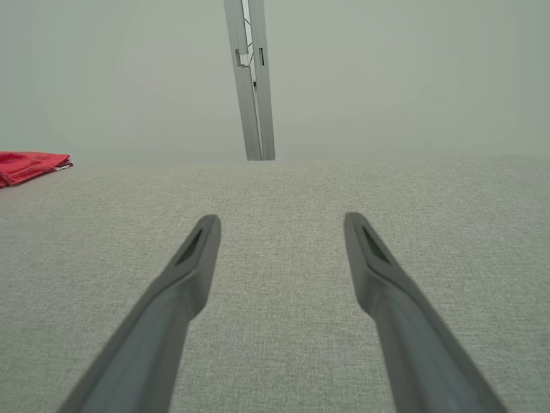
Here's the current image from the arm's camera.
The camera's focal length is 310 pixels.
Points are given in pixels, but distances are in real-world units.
Say how far pixel (220, 46) is from pixel (483, 400). Answer in a sentence.
=> They're about 73.5 centimeters apart.
So is pixel (481, 281) further from the camera than 30 centimeters, would you say?
=> no
Give me the range from the camera to pixel (272, 4). Answer in a sentence.
=> I'd say 61.0 centimeters.
Which is the closer of the two, pixel (352, 21) or pixel (483, 400)? Answer in a sentence.
=> Pixel (483, 400) is closest.
How far is pixel (251, 28) from where the picture was taken? Tell me briefly.
=> Approximately 63.8 centimeters.
